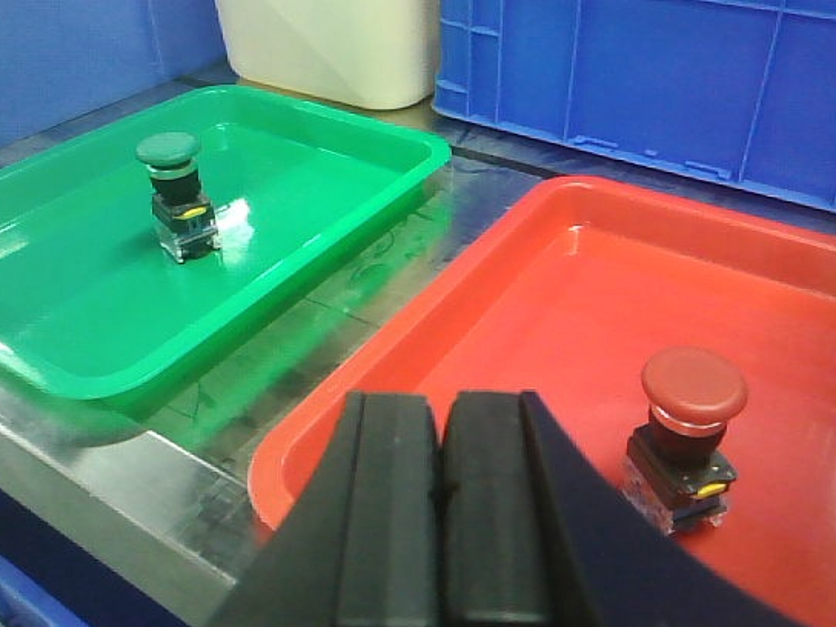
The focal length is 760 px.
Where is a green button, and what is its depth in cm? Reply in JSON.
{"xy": [165, 148], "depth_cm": 45.9}
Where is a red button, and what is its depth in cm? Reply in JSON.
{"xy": [687, 381], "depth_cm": 28.8}
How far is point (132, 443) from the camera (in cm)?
34.5
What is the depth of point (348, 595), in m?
0.076
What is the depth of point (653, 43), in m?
0.548
